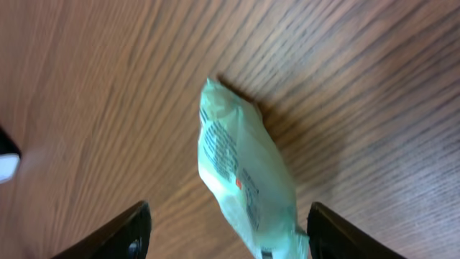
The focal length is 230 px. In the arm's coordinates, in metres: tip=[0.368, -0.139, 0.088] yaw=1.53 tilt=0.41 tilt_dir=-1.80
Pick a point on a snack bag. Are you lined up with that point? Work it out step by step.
Snack bag: pixel (245, 175)
Where the gripper would land: (262, 159)
Error right in the picture ≈ -0.007 m
Error up in the picture ≈ -0.007 m
Picture right, in the arm's axes = (cos(yaw), sin(yaw)) = (cos(1.53), sin(1.53)) = (0.041, 0.999)
Picture up, in the arm's axes = (-sin(yaw), cos(yaw)) = (-0.999, 0.041)
Move = error right × picture right + error up × picture up = -0.007 × (0.041, 0.999) + (-0.007) × (-0.999, 0.041) = (0.007, -0.007) m
Goal = tip + move = (0.368, -0.139) + (0.007, -0.007) = (0.375, -0.146) m
Length of the move = √(0.007² + (-0.007)²) = 0.010 m
Lined up (within 0.02 m)? 0.010 < 0.02, so yes
